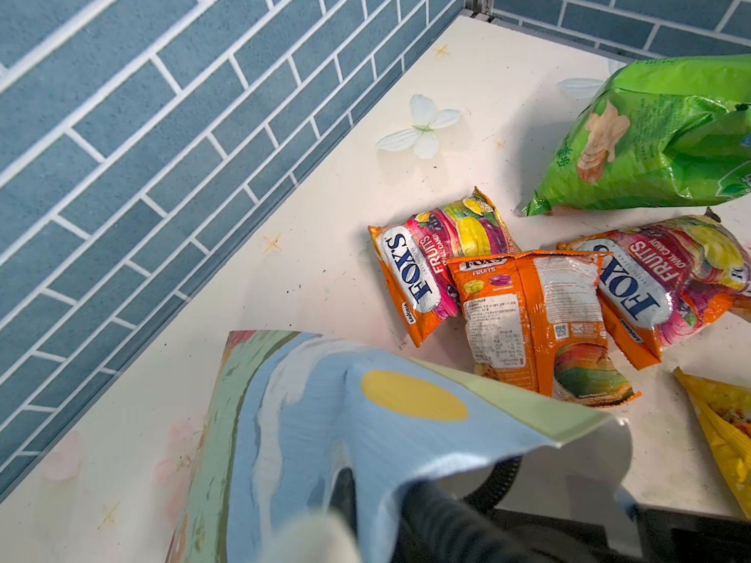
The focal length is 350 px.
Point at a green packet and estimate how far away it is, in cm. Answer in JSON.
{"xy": [682, 135], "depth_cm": 26.9}
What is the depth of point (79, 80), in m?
0.275
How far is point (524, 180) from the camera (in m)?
0.415
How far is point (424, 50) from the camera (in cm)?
56.6
